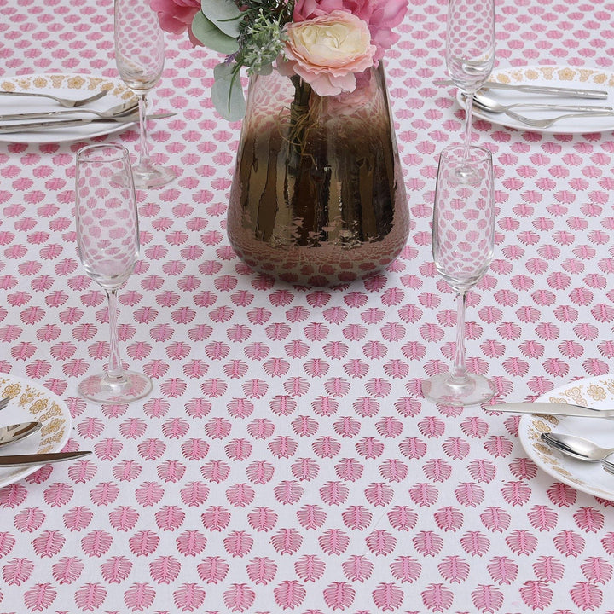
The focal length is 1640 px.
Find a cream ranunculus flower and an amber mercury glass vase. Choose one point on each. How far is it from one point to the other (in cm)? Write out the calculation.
Cream ranunculus flower: pixel (329, 51), depth ~ 137.2 cm
Amber mercury glass vase: pixel (318, 182), depth ~ 147.0 cm
Gap across the image ~ 10.3 cm
Depth gap = 147.0 - 137.2 = 9.8 cm
Distance = sqrt(gap across the image**2 + depth gap**2) = sqrt(10.3**2 + 9.8**2) = 14.2 cm
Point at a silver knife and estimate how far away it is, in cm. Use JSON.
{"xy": [537, 89], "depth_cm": 190.9}
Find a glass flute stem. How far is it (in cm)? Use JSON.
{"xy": [113, 339], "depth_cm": 139.8}
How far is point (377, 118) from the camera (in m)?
1.48
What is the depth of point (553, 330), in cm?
148.8
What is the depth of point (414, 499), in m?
1.28
